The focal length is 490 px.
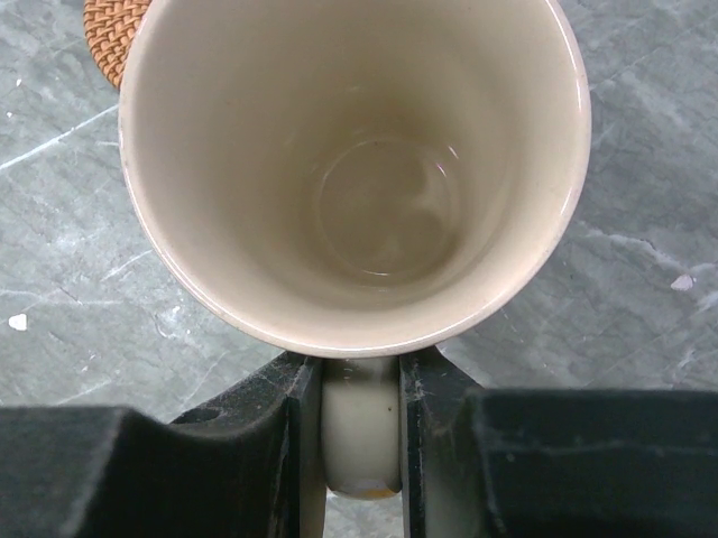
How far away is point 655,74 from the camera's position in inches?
8.96

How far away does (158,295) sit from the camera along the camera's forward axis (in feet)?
0.831

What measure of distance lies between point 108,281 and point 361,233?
136mm

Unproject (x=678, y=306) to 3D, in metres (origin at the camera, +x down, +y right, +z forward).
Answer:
(0.018, 0.154, 0.225)

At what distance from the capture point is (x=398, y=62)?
149 millimetres

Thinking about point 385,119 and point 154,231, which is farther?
point 385,119

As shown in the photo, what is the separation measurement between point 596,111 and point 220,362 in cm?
22.4

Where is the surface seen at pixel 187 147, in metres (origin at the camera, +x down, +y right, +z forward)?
(-0.027, -0.038, 0.112)

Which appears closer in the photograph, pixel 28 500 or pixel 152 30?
pixel 28 500

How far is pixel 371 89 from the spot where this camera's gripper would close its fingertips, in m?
0.083

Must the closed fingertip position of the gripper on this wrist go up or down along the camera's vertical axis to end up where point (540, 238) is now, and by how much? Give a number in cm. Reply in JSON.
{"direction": "up", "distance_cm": 2.4}

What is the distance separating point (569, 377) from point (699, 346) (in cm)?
6.4

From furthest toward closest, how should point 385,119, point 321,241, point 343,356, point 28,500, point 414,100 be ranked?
point 321,241 > point 385,119 > point 414,100 > point 343,356 > point 28,500

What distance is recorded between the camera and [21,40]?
0.264 meters

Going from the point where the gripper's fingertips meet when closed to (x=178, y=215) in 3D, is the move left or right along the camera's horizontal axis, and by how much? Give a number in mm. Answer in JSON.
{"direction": "left", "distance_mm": 40}

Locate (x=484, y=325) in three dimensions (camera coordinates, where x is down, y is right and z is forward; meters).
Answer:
(0.028, 0.061, 0.235)

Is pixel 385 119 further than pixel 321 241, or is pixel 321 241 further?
pixel 321 241

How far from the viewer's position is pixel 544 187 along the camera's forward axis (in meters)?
0.101

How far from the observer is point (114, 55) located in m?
0.252

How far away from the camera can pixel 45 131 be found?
262mm

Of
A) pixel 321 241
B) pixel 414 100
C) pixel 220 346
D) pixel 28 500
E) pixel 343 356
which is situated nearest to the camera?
pixel 28 500

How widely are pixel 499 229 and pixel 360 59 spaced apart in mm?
68

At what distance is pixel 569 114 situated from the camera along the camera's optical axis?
0.306 ft

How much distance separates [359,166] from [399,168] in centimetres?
1.8

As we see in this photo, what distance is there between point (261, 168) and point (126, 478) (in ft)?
0.405

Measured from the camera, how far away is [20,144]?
0.263 m

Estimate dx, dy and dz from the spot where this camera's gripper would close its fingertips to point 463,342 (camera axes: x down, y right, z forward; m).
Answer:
(0.018, 0.048, 0.087)
